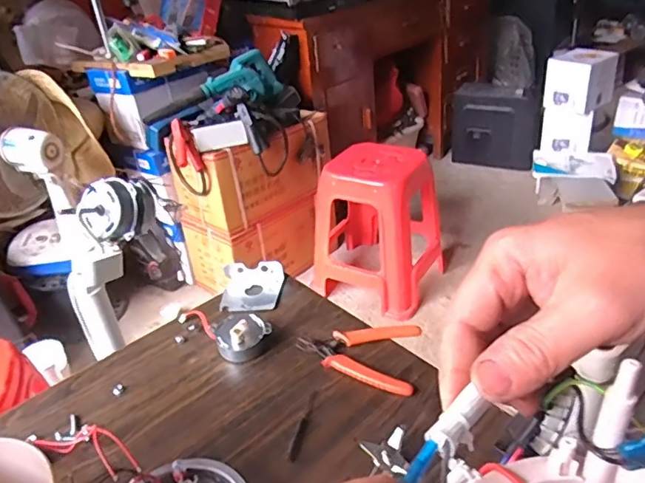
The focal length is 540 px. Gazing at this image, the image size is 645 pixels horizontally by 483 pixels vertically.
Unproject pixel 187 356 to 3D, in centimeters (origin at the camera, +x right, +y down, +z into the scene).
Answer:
(-14.0, 11.9, 55.6)

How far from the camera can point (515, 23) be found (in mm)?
2625

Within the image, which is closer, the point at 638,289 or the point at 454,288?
the point at 638,289

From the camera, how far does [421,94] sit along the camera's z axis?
2.382 m

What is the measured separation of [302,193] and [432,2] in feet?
3.254

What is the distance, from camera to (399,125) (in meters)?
2.361

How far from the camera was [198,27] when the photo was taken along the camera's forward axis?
5.813ft

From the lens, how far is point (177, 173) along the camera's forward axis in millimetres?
1598

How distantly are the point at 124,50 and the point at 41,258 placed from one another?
0.654 meters

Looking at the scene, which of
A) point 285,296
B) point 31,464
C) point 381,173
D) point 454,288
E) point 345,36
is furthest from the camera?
point 345,36

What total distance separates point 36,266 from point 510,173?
6.042 feet

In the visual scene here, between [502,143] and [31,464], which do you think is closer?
[31,464]

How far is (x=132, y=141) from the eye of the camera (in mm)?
1678

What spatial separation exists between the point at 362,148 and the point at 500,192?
2.670 feet

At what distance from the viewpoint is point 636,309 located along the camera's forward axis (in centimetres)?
20.6

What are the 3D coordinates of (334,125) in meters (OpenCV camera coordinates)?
(0.057, -0.543, 2.520)

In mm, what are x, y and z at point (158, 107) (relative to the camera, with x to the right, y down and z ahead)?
(-495, -405, 1621)

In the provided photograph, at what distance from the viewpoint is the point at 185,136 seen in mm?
1483

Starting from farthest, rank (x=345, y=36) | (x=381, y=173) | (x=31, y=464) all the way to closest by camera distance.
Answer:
(x=345, y=36)
(x=381, y=173)
(x=31, y=464)

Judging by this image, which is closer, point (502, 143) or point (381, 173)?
point (381, 173)

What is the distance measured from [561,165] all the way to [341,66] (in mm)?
966

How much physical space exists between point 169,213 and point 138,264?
0.232m

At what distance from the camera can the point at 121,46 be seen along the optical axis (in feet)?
5.034
